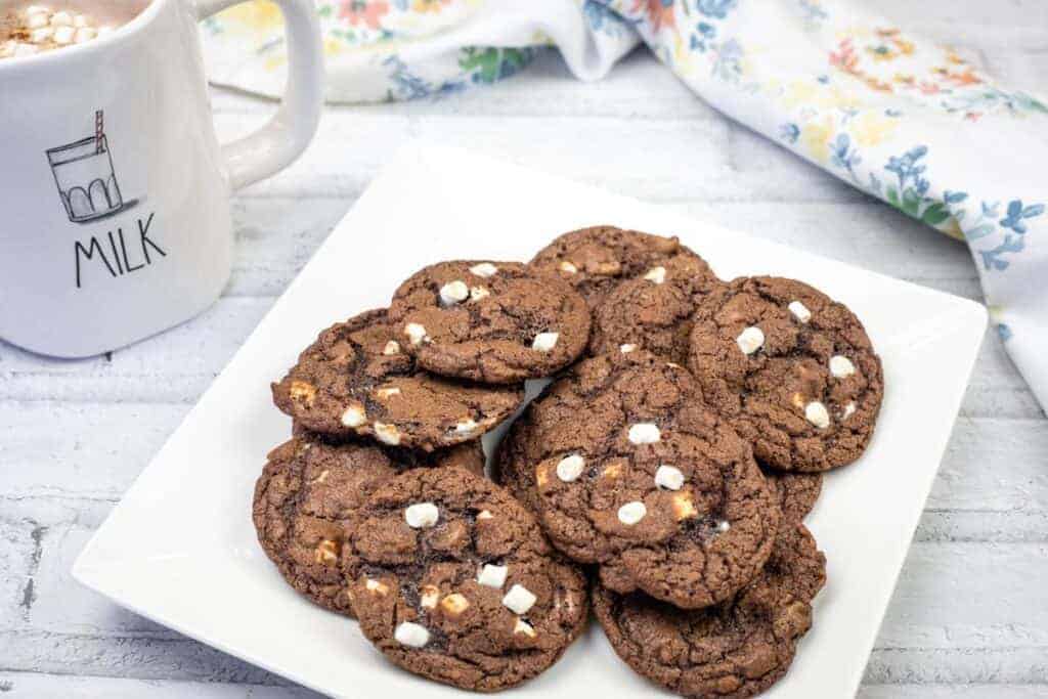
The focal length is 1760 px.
What distance is the chocolate cookie at (649, 482) from the camera at?
456 mm

Give me the width of the chocolate cookie at (649, 482), please.
72 mm

